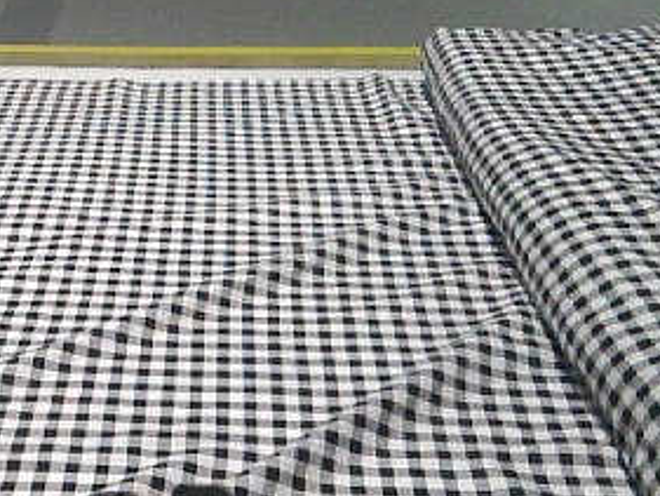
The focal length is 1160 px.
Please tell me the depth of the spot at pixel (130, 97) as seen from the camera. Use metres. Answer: 1.414 m
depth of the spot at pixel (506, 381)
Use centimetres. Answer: 92.1 cm
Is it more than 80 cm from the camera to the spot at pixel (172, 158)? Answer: yep
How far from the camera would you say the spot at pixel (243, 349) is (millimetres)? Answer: 937 mm
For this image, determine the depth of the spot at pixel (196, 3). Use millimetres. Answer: 3505 mm
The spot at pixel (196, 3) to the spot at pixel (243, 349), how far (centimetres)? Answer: 271.5 cm
